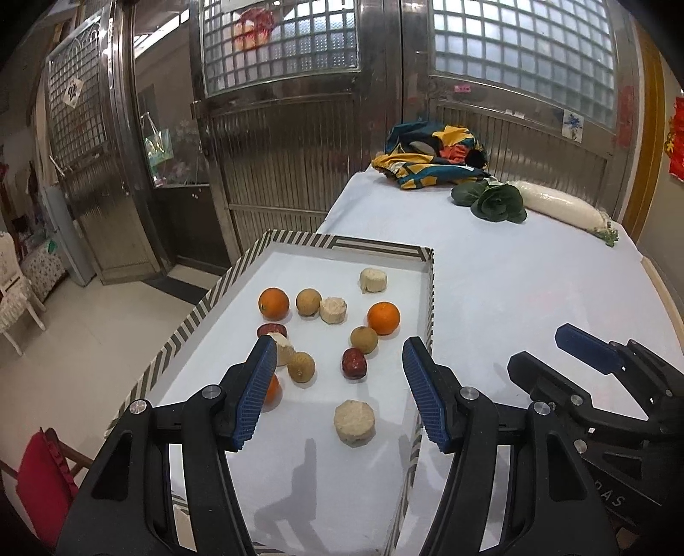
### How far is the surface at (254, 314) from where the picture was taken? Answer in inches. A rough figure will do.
approx. 11 in

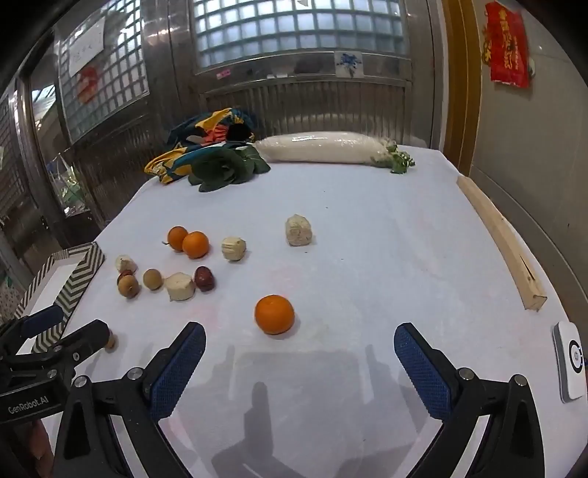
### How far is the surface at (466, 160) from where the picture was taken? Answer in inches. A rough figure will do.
approx. 20 in

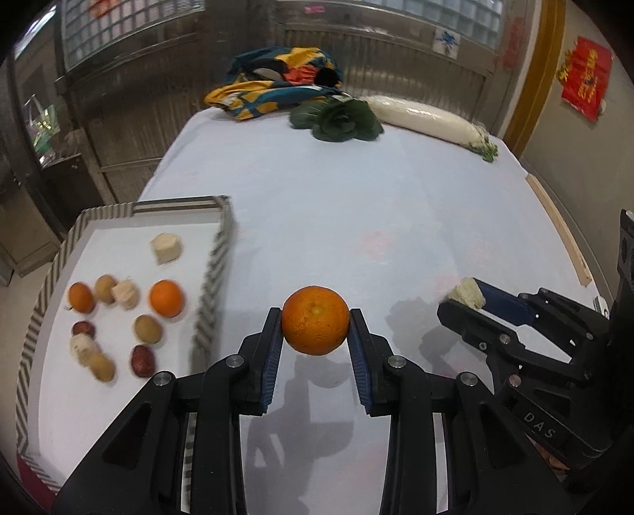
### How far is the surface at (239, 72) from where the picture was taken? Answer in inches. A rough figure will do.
approx. 18 in

